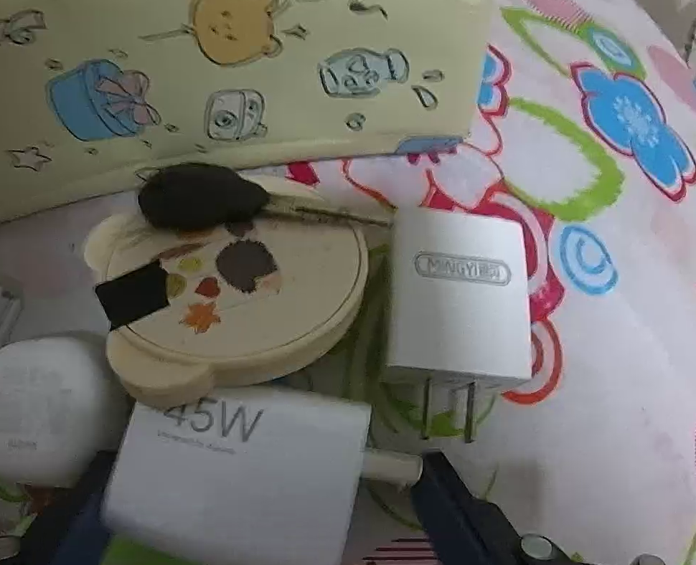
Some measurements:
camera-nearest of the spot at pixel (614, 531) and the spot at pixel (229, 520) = spot at pixel (229, 520)
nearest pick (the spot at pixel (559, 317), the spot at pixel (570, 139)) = spot at pixel (559, 317)
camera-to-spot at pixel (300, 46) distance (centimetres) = 9.7
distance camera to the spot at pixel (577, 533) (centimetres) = 11.2
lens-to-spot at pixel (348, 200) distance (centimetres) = 14.8
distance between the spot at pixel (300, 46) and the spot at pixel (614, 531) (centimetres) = 17.3
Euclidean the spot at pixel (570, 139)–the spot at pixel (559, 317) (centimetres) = 8.4
